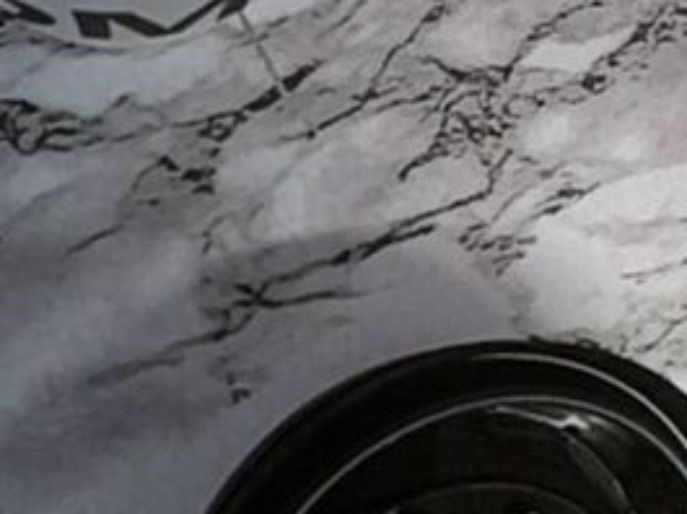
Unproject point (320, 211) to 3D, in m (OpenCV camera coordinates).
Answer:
(-0.004, -0.007, 0.132)

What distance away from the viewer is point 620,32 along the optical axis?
0.145m

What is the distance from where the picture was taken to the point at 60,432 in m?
0.123

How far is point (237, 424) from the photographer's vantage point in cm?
12.9

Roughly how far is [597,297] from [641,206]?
1.8 centimetres

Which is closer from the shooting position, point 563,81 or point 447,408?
point 447,408

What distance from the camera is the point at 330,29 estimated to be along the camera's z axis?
0.134m

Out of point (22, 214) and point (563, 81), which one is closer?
point (22, 214)

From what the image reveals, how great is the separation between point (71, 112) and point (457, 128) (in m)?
0.060

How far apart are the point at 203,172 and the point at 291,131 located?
15 millimetres

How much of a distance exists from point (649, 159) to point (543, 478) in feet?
0.200

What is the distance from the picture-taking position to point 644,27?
14.7 cm

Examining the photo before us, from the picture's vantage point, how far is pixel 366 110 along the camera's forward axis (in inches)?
5.29

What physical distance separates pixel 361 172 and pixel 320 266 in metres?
0.016

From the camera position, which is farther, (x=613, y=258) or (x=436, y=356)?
(x=613, y=258)

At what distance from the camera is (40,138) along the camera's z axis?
123 mm

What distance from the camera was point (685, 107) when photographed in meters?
0.148

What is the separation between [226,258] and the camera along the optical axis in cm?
12.9

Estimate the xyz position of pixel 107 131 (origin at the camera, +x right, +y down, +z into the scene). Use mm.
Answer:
(-35, -19, 125)

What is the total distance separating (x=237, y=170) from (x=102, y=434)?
1.74 inches

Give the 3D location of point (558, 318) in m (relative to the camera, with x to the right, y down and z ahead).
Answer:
(0.035, 0.010, 0.141)
